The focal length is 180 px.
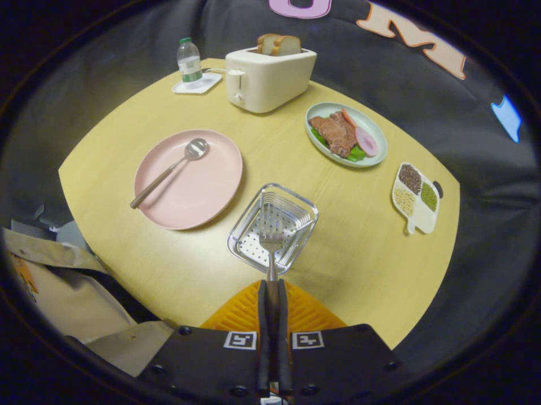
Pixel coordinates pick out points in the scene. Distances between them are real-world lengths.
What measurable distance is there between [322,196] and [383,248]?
0.18 m

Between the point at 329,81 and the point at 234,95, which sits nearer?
the point at 234,95

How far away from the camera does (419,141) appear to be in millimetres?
462

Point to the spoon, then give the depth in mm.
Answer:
(167,172), 290 mm

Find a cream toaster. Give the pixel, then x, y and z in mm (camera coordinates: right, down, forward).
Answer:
(269,79), at (-5, -270, 276)

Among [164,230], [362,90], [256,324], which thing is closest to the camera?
[256,324]

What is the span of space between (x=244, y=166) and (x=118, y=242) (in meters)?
0.32

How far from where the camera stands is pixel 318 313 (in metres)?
0.09

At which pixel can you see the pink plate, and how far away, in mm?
(203, 183), 317 mm

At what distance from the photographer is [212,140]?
334 millimetres

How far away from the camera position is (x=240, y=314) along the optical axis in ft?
0.28

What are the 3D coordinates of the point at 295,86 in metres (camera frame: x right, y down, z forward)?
(0.056, -0.320, 0.356)

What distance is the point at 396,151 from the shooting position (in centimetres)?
38.7

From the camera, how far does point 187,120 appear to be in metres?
0.38

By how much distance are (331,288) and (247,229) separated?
0.628ft

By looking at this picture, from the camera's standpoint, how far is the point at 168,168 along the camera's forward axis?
0.29 meters

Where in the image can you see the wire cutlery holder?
(305, 209)

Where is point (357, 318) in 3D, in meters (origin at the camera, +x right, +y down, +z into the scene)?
(0.168, 0.259, 0.260)

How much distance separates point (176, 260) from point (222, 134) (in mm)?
276

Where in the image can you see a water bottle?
[189,62]

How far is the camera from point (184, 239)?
28.8 cm

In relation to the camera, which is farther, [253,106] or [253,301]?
[253,106]

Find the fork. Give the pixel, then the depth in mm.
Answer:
[271,243], 191 mm
